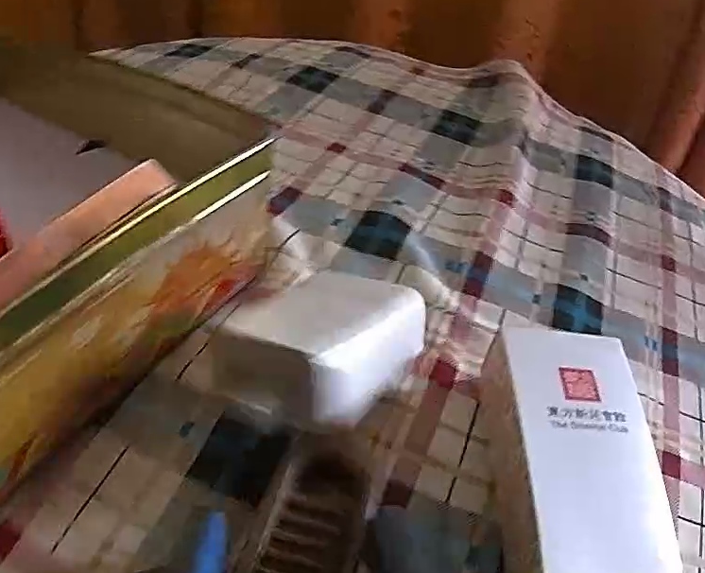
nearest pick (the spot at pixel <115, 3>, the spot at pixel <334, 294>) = the spot at pixel <334, 294>
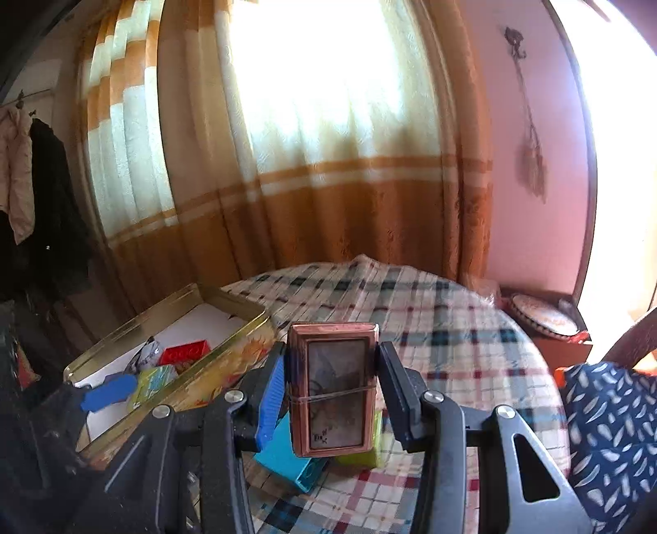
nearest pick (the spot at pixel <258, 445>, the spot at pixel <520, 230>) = the spot at pixel <258, 445>
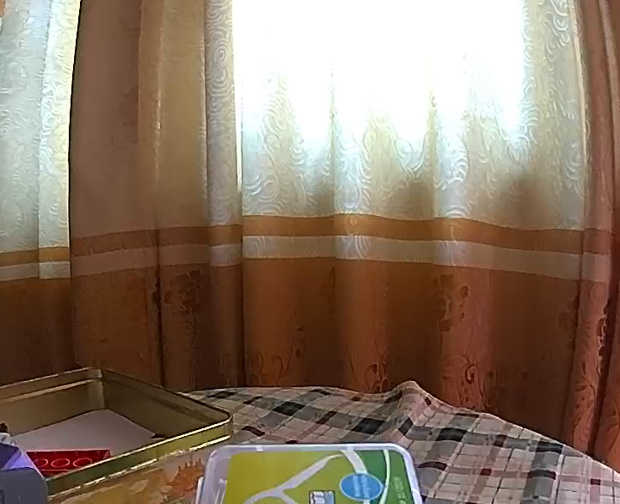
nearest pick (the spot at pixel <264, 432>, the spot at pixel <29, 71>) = the spot at pixel <264, 432>
